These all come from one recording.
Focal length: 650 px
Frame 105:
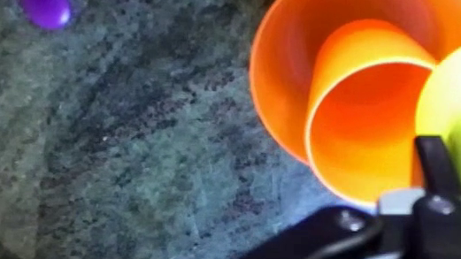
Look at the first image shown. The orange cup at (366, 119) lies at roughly 36 centimetres from the camera.
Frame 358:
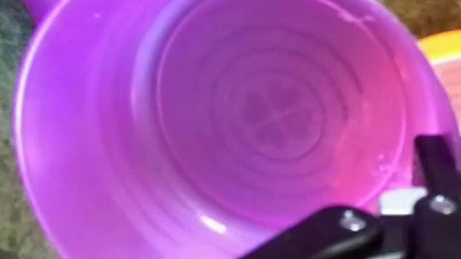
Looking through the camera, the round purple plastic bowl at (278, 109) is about 20 centimetres away.
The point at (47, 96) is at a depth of 18 centimetres.
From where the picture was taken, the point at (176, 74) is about 20 centimetres away.
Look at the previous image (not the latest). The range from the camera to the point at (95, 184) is 41 centimetres.
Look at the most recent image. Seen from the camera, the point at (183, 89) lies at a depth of 20 centimetres.
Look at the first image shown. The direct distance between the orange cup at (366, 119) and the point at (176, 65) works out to 11 centimetres.
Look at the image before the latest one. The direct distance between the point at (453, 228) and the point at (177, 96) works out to 27 centimetres.
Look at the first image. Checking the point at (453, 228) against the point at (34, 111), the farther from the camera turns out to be the point at (34, 111).
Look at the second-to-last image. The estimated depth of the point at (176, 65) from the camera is 37 centimetres.
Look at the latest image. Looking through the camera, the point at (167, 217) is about 21 centimetres away.
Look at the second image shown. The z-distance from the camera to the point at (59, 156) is 19 centimetres.
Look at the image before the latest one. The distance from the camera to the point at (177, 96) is 38 centimetres.
